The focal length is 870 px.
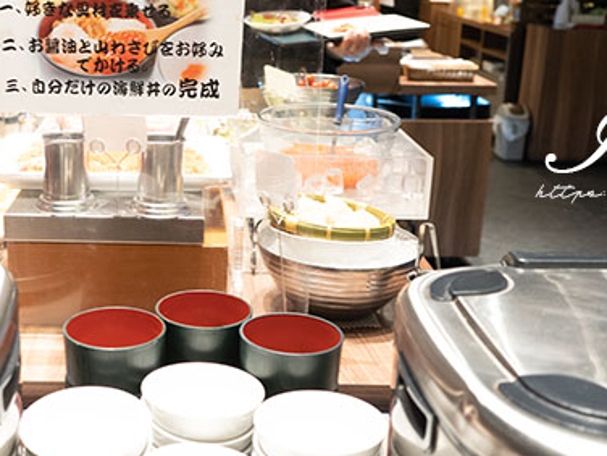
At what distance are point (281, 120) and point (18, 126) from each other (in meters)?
0.45

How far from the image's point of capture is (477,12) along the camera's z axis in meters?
8.15

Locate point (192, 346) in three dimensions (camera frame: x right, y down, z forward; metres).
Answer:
(-0.14, 0.15, 1.10)

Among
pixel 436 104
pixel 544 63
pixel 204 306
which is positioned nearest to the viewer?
pixel 204 306

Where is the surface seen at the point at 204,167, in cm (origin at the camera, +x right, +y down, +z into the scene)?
(-17, -10, 142)

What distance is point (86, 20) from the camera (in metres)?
1.19

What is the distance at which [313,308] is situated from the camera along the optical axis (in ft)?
4.34

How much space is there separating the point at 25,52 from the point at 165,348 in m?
0.47

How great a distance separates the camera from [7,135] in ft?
4.60

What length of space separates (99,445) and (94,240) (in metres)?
0.41

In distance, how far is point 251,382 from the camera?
104cm

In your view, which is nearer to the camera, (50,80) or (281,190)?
(50,80)

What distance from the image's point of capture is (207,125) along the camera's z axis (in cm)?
164

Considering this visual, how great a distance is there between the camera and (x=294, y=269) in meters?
1.27

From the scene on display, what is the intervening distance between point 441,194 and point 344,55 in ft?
7.49

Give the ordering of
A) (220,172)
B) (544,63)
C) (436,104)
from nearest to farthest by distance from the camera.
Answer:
(220,172), (436,104), (544,63)

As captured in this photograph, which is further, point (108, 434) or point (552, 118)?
point (552, 118)

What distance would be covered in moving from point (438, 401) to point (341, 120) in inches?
32.8

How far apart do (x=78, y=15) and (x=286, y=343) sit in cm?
54

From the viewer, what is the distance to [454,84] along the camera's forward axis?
4.04 m

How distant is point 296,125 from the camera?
4.88 feet

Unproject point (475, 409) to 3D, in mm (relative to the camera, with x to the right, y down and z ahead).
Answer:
(134, 144, 719)
